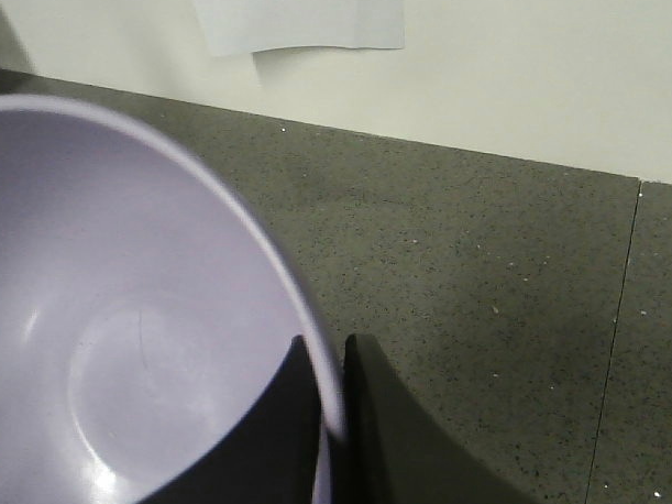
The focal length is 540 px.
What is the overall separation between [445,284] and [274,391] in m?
0.402

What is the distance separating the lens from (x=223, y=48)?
1.851 feet

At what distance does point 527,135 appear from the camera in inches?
21.36

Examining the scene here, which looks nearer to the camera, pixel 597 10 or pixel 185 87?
pixel 597 10

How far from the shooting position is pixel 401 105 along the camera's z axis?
57.9cm

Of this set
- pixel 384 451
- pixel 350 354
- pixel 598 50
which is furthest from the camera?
pixel 598 50

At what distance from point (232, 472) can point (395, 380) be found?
0.037 metres

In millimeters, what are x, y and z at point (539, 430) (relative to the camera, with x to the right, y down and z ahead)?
(142, 125, 388)

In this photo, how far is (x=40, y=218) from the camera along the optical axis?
145mm

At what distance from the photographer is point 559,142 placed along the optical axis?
53.3 centimetres

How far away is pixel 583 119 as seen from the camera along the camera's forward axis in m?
0.504

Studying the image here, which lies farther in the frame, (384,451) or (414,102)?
(414,102)

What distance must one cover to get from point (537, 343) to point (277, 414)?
0.386 metres

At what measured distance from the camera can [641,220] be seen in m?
0.491

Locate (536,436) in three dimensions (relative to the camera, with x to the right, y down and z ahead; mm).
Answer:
(139, 128, 387)

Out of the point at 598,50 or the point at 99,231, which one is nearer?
the point at 99,231

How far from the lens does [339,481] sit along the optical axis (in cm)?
9.0

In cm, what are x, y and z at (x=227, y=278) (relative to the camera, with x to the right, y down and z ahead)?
(-2.8, 0.7, 14.3)

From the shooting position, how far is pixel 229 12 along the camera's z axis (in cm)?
53.3

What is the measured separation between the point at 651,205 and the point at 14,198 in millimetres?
516

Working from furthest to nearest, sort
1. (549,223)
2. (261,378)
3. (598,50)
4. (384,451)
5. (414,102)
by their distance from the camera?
(414,102), (549,223), (598,50), (261,378), (384,451)
